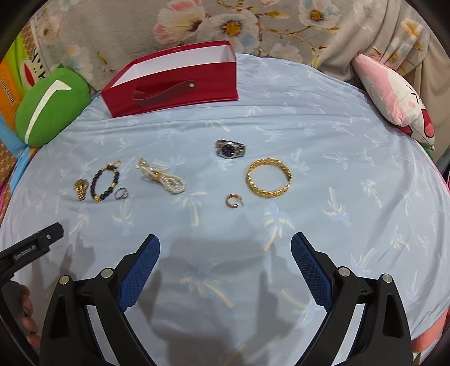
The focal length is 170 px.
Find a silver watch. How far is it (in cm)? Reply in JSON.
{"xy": [231, 149], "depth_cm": 23.5}
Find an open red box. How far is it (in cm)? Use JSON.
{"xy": [171, 82], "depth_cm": 30.0}
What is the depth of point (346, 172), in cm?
22.0
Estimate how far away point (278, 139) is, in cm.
26.6
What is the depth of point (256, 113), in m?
0.32
